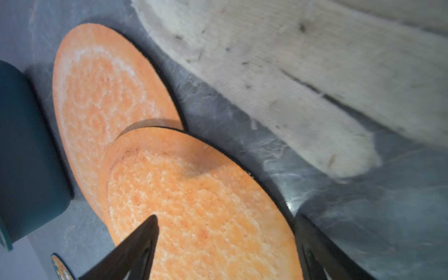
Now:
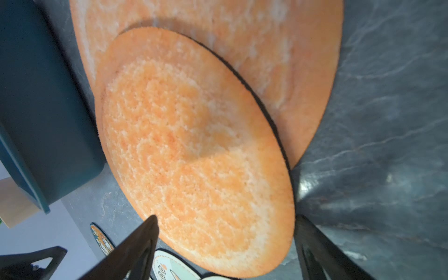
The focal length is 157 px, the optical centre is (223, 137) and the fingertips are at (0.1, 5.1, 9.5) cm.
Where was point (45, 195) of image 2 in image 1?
[10, 235]
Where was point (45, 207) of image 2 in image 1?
[9, 245]
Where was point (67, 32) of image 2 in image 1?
[48, 102]
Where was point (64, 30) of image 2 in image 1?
[46, 100]
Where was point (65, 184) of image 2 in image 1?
[33, 221]
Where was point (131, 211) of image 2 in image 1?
[91, 244]
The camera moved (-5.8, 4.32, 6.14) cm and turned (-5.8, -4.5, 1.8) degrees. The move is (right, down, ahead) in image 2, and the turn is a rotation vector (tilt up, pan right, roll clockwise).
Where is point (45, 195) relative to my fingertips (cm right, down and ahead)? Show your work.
In image 1: (10, 235)
Lens distortion: small, but non-square pixels can throw off triangulation
Estimated depth ~ 16.4 cm
Right of the camera ~ -18.6 cm
Down from the camera ~ 5.6 cm
From the fingertips = (right, down, depth) - fingertips = (-18.6, 5.6, 16.4) - (0.1, 5.1, 9.5) = (-18.7, 0.5, 6.9) cm
Between the fingers? no
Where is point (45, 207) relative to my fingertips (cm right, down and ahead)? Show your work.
In image 1: (9, 245)
Lens distortion: small, but non-square pixels can throw off triangulation
Estimated depth ~ 16.2 cm
Right of the camera ~ -18.4 cm
Down from the camera ~ 6.7 cm
From the fingertips = (right, down, depth) - fingertips = (-18.4, 6.7, 16.2) - (0.1, 5.1, 9.5) = (-18.5, 1.6, 6.7) cm
Between the fingers? no
